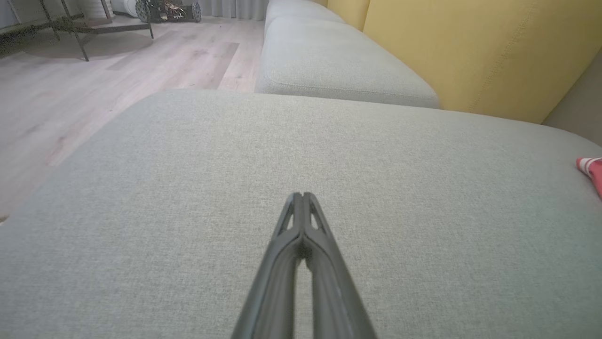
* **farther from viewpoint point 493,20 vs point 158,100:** point 493,20
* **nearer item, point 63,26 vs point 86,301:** point 86,301
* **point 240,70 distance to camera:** 158.1 centimetres
